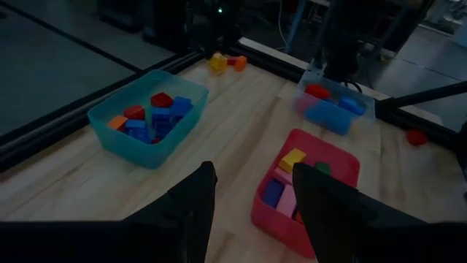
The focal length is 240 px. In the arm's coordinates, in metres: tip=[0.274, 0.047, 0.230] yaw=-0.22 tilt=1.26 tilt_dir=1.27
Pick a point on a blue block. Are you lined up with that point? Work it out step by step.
Blue block: pixel (274, 187)
Going straight down, the gripper lands: below the image
Error right in the image ≈ 0.103 m
Error up in the image ≈ 0.170 m
Image right, in the arm's axes = (cos(yaw), sin(yaw)) = (cos(-0.22), sin(-0.22)) = (0.976, -0.218)
Image up, in the arm's axes = (-sin(yaw), cos(yaw)) = (0.218, 0.976)
Move = error right × image right + error up × image up = 0.103 × (0.976, -0.218) + 0.170 × (0.218, 0.976) = (0.138, 0.143) m
Goal = tip + move = (0.274, 0.047) + (0.138, 0.143) = (0.412, 0.190) m
Length of the move = √(0.138² + 0.143²) = 0.199 m
Lined up (within 0.02 m)? 0.199 ≥ 0.02, so no
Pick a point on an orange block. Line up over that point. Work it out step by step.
Orange block: pixel (117, 120)
Going straight down, the gripper lands: below the image
Error right in the image ≈ -0.168 m
Error up in the image ≈ 0.250 m
Image right, in the arm's axes = (cos(yaw), sin(yaw)) = (cos(-0.22), sin(-0.22)) = (0.976, -0.218)
Image up, in the arm's axes = (-sin(yaw), cos(yaw)) = (0.218, 0.976)
Move = error right × image right + error up × image up = -0.168 × (0.976, -0.218) + 0.250 × (0.218, 0.976) = (-0.109, 0.281) m
Goal = tip + move = (0.274, 0.047) + (-0.109, 0.281) = (0.165, 0.328) m
Length of the move = √((-0.109)² + 0.281²) = 0.301 m
Lined up before moving (within 0.02 m)? 0.301 ≥ 0.02, so no
